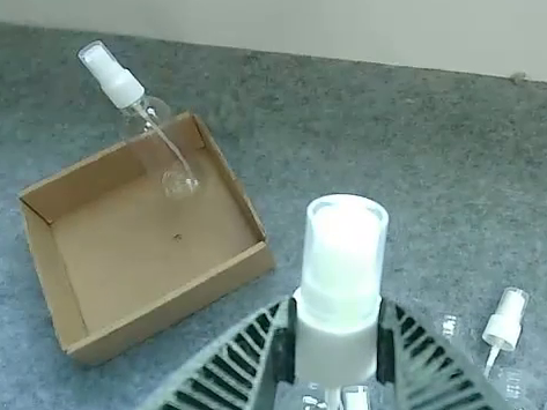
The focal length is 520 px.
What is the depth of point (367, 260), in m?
0.119
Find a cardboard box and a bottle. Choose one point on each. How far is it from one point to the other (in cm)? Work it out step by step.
Cardboard box: at (128, 259), depth ~ 42.6 cm
Bottle: at (149, 120), depth ~ 38.4 cm
Gap in the image plane ~ 11.0 cm
Depth gap = 42.6 - 38.4 = 4.2 cm
Total distance = sqrt(gap in the image plane**2 + depth gap**2) = sqrt(11.0**2 + 4.2**2) = 11.8 cm
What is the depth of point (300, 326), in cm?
12.5
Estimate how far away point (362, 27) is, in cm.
47.7
